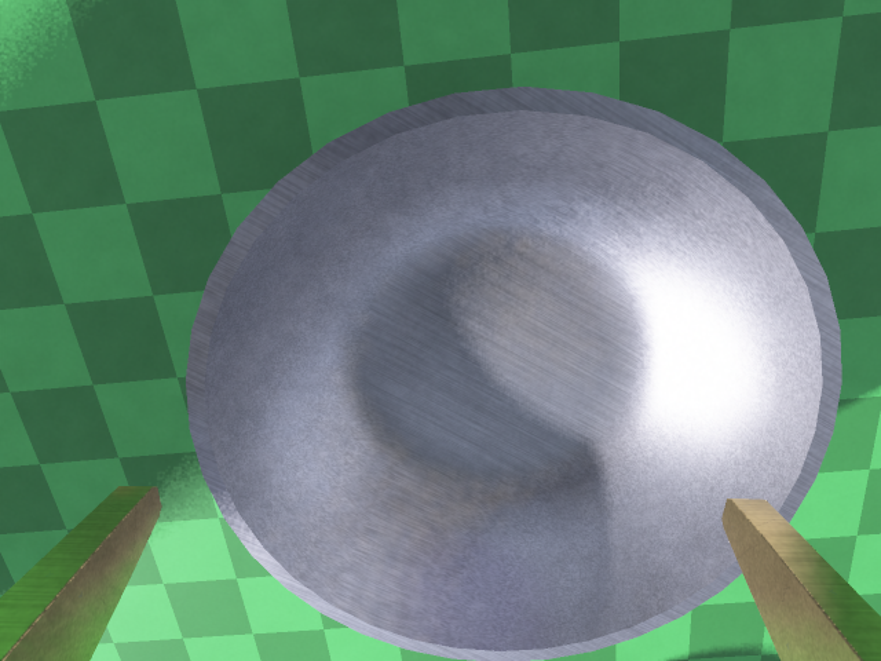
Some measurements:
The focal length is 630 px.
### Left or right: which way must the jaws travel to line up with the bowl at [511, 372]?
right

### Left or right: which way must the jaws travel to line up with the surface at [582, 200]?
right

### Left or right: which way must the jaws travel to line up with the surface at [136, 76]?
left

